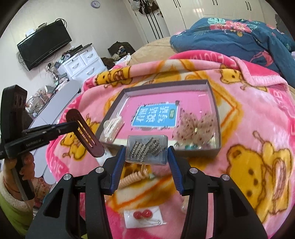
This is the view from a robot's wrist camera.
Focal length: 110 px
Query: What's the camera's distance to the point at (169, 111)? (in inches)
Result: Around 11.9 in
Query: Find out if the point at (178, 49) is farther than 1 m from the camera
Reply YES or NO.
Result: NO
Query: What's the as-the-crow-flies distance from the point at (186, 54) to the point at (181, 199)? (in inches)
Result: Around 20.4 in
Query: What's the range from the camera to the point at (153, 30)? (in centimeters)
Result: Around 240.9 cm
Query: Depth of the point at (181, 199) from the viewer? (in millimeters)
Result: Around 157 mm
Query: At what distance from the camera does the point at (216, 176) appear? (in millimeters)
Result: Around 162 mm
